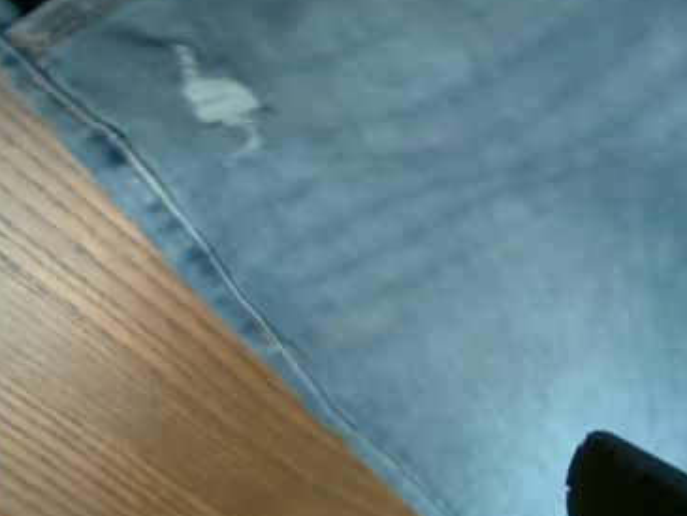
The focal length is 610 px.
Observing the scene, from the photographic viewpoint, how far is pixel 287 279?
0.775 feet

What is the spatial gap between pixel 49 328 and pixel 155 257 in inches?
1.92

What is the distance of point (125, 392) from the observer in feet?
0.80

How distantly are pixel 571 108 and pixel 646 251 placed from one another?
0.290 feet

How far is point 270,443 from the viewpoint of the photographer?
282mm

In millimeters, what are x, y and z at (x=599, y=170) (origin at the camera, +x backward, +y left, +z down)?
(-253, -101, -35)

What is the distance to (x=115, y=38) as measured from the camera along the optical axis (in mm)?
172

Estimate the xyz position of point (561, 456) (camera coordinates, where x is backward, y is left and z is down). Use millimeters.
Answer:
(-351, -118, 109)

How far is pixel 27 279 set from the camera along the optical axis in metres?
0.21

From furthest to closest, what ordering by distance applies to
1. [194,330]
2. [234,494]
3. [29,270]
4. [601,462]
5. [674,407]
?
[674,407], [234,494], [194,330], [29,270], [601,462]

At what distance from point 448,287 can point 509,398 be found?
84mm

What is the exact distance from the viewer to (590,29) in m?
0.22

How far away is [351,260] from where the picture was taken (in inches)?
9.48

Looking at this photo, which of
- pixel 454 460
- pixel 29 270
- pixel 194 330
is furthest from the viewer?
pixel 454 460

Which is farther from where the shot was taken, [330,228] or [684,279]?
[684,279]

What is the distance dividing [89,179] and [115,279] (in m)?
0.04

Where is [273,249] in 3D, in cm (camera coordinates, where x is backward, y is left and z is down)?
(-22.7, 2.7, -0.3)

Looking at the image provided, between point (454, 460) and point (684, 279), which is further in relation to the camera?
point (454, 460)

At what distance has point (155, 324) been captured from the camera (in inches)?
9.10

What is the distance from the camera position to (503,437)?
328mm

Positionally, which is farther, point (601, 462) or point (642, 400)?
point (642, 400)

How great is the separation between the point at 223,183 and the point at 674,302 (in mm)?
228

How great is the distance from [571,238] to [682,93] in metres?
0.07
